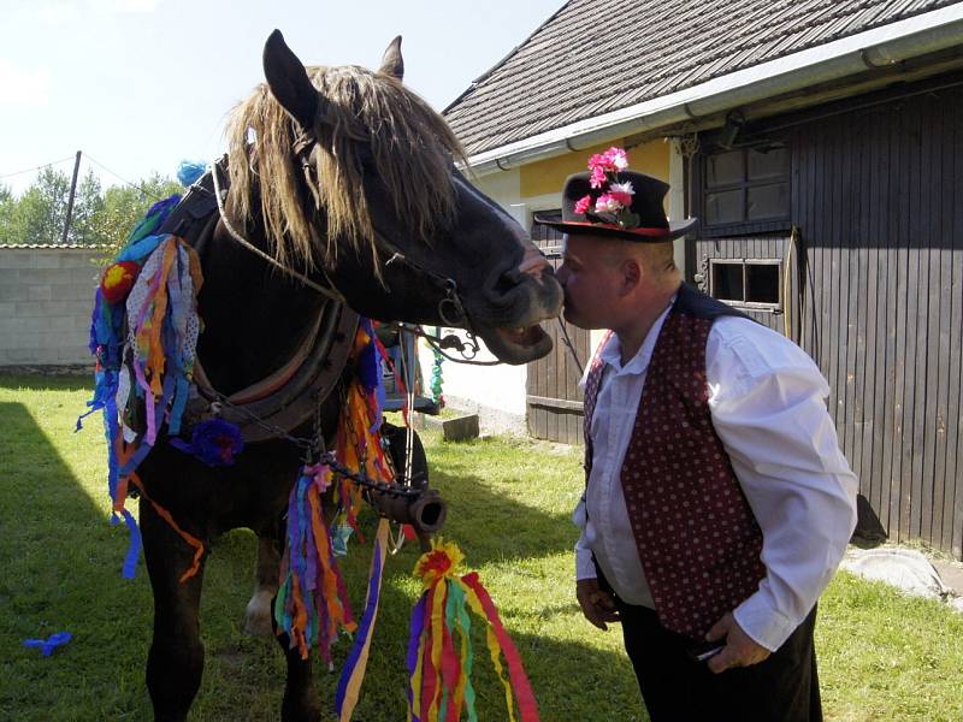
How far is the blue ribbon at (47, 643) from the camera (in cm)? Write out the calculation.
Edges: (24, 646), (73, 635)
Physical size ≈ 19.8 cm
Apparent size = √((73 − 24)² + (646 − 635)²) = 50 px
Focal length ≈ 820 px
Depth = focal length × physical size / apparent size = 820 × 19.8 / 50 = 324.7 cm
